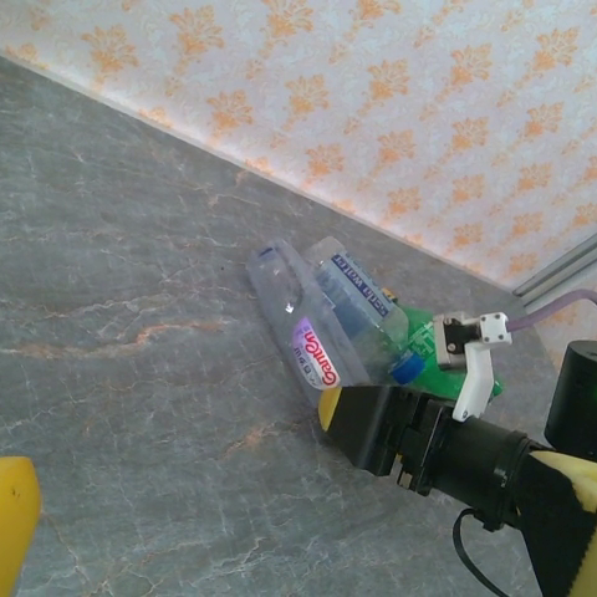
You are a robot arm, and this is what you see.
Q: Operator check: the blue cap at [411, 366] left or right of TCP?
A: Right.
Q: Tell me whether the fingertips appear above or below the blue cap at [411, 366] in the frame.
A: Below.
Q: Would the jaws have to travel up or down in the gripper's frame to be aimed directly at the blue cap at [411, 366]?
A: Down.
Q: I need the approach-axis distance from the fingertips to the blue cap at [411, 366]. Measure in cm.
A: 32.7 cm.
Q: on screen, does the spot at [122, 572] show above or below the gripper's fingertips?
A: Below.
